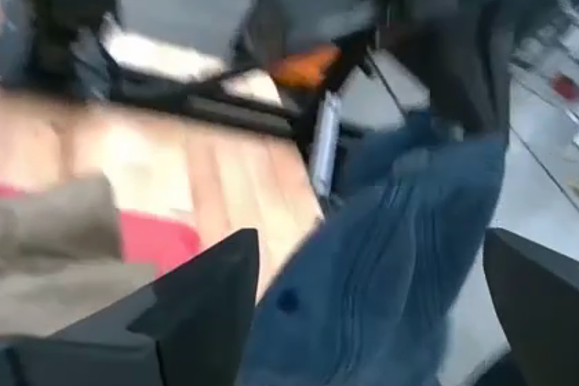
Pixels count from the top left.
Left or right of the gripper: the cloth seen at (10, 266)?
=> left
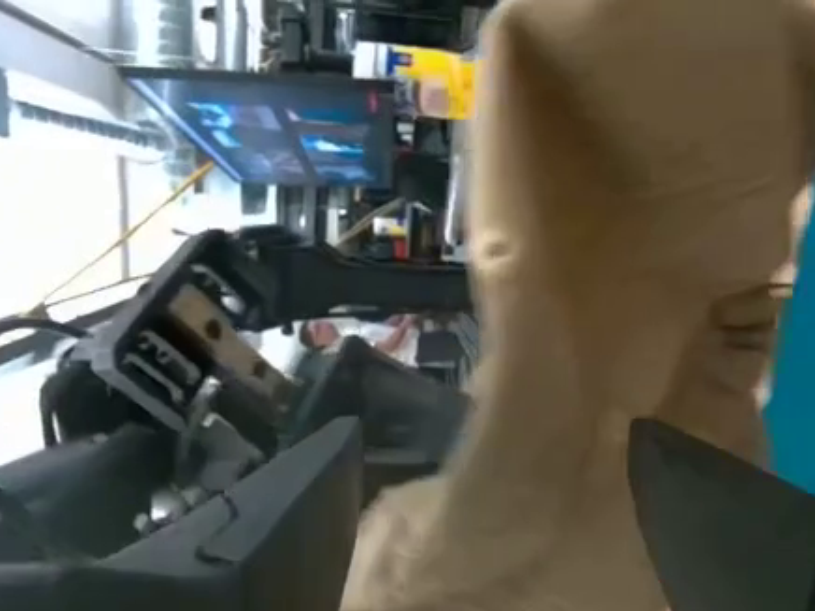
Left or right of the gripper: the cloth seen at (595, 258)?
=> right
